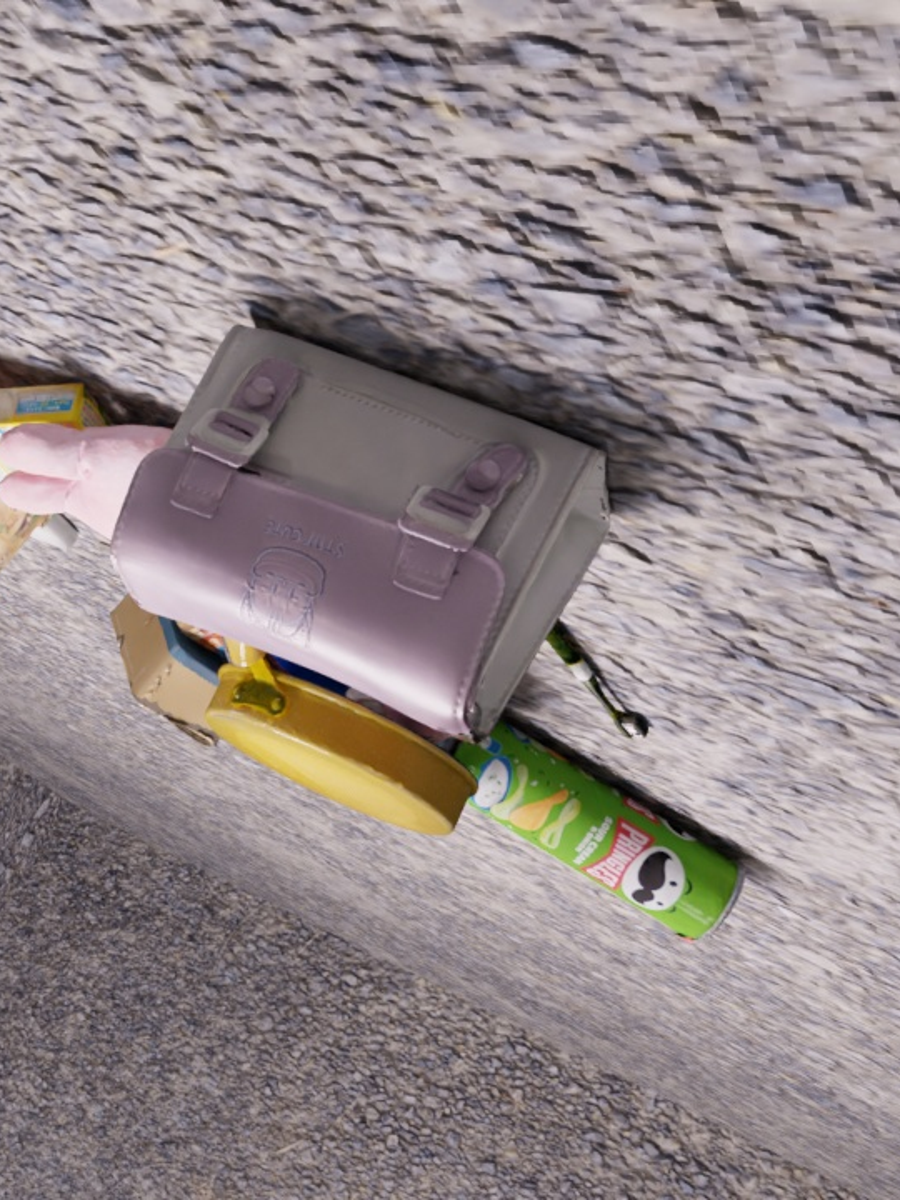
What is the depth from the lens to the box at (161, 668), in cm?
121.3
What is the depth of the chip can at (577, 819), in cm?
113.5
